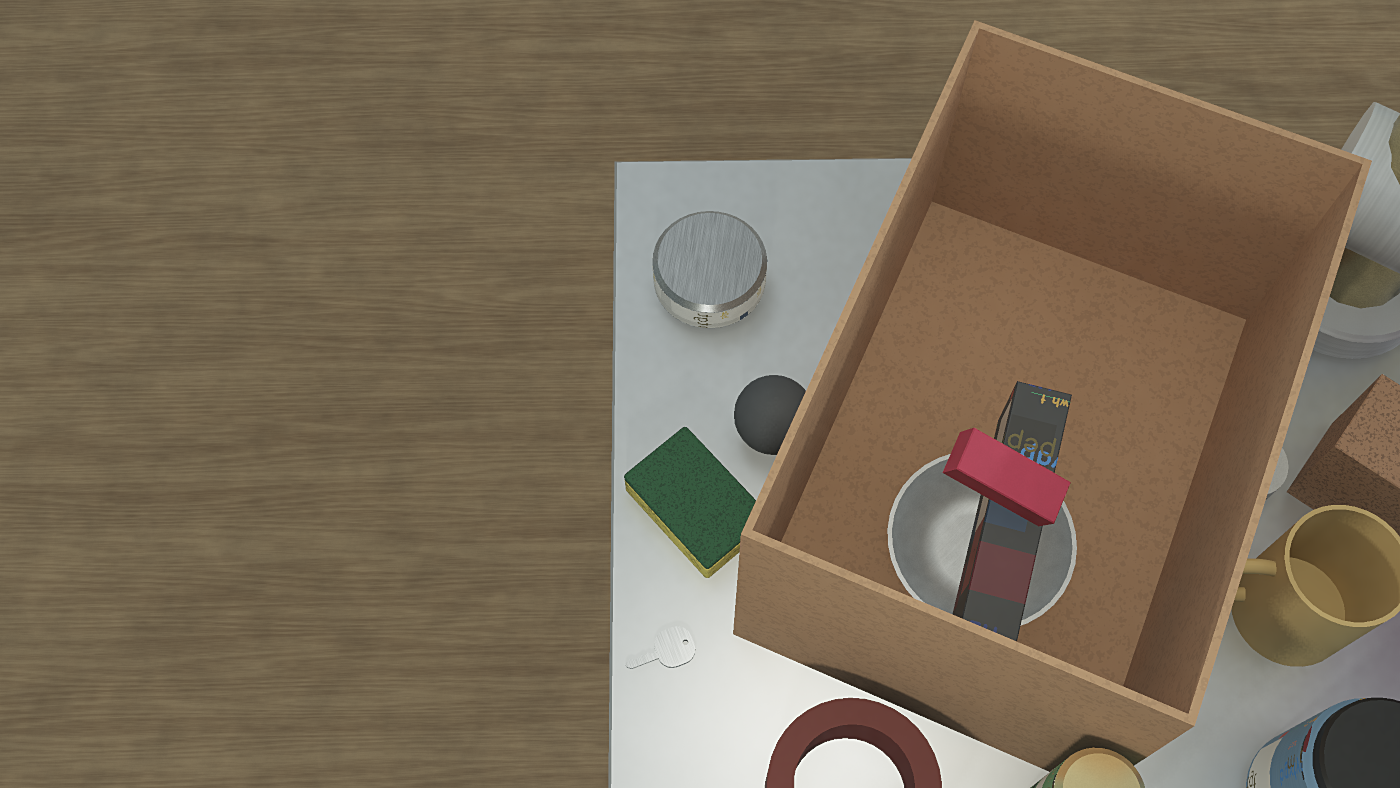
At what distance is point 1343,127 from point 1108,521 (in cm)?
120.6

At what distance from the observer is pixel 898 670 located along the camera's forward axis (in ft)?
3.104

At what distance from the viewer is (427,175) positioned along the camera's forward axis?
2004 mm

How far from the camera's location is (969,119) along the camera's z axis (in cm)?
106.4

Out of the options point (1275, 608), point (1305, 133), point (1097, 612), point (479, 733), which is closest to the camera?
point (1275, 608)

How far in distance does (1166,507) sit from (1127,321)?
0.147 meters

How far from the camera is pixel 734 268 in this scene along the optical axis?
3.660ft

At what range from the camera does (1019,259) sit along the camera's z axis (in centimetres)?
115.5

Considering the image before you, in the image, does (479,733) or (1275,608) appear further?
(479,733)

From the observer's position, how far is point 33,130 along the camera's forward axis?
2.032 metres

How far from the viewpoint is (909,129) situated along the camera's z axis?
2033 millimetres

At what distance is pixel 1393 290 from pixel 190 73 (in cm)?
158.6

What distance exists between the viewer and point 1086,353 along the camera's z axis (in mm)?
1124

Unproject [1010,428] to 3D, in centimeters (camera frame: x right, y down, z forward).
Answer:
(19.5, 2.2, 95.4)

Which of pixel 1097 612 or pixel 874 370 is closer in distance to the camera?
pixel 1097 612

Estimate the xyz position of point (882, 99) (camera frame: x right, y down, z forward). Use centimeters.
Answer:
(24.7, -39.8, 205.2)

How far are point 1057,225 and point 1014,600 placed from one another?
1.101ft
